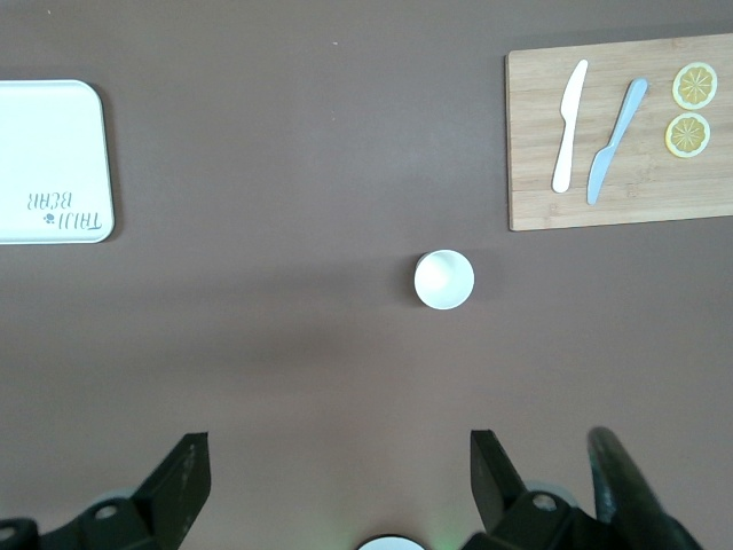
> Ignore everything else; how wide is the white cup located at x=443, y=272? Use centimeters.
Approximately 7.5 cm.
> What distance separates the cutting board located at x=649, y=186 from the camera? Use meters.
0.610 m from the camera.
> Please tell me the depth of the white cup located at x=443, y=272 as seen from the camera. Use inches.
About 23.6 in.
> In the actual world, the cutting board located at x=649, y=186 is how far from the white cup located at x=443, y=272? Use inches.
12.3 in or so.
